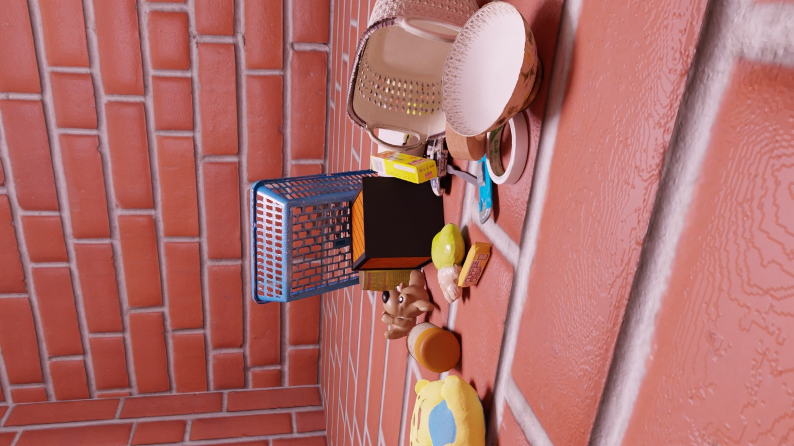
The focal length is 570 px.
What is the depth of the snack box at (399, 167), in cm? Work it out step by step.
Edge pixels: (370, 160), (437, 174)
Actual size ≈ 11.7 cm
Size in pixels = √((437 − 370)² + (174 − 160)²) = 68 px
Depth = focal length × actual size / size in pixels = 570 × 11.7 / 68 = 98.1 cm
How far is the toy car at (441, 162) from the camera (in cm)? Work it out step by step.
Edge pixels: (431, 136), (442, 194)
Actual size ≈ 10.0 cm
Size in pixels = √((442 − 431)² + (194 − 136)²) = 59 px
Depth = focal length × actual size / size in pixels = 570 × 10.0 / 59 = 96.6 cm
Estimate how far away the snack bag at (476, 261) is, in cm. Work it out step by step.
Edge pixels: (483, 242), (465, 287)
Actual size ≈ 6.9 cm
Size in pixels = √((483 − 465)² + (287 − 242)²) = 48 px
Depth = focal length × actual size / size in pixels = 570 × 6.9 / 48 = 81.9 cm
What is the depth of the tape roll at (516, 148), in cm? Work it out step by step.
Edge pixels: (516, 114), (516, 182)
Actual size ≈ 8.4 cm
Size in pixels = 182 − 114 = 68 px
Depth = focal length × actual size / size in pixels = 570 × 8.4 / 68 = 70.4 cm
